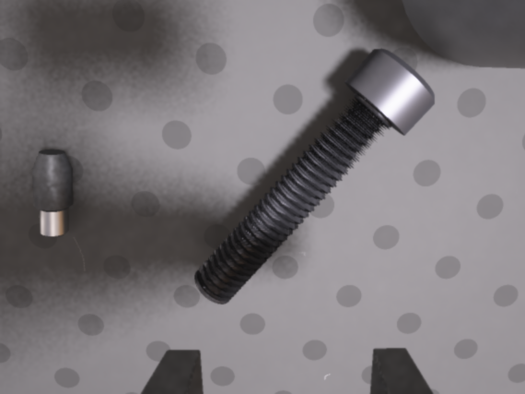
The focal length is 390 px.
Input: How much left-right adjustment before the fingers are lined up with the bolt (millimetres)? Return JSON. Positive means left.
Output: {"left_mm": -12}
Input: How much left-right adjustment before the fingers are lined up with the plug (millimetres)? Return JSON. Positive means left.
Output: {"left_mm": 94}
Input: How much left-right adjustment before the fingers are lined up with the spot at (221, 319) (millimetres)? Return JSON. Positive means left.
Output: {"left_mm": 33}
